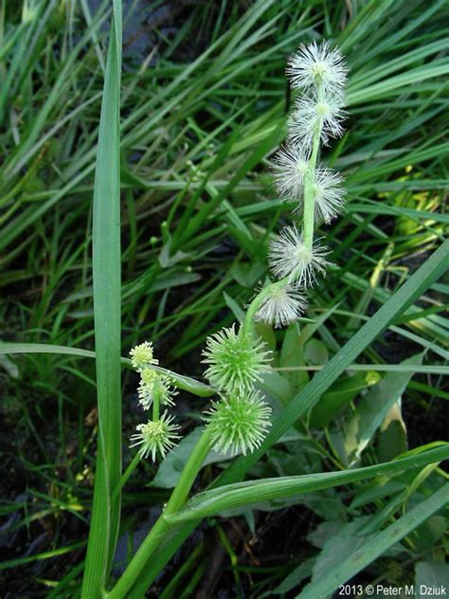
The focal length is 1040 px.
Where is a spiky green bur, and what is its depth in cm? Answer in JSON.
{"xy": [235, 360], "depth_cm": 32.1}
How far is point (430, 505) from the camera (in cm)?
35.5
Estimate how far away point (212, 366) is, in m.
0.33
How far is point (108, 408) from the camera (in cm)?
35.6
